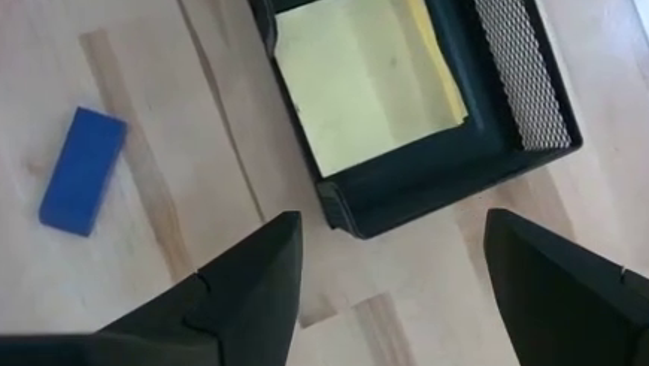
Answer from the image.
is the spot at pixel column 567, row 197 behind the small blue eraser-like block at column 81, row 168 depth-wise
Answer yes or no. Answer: Yes
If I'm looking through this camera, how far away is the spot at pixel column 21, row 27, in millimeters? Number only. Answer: 206
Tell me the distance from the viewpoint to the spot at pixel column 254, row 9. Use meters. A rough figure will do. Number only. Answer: 0.21
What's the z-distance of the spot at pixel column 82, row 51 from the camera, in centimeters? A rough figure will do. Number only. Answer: 21
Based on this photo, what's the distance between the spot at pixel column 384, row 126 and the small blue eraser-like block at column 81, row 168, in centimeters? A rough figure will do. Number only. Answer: 13
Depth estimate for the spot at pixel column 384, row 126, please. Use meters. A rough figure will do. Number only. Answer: 0.22
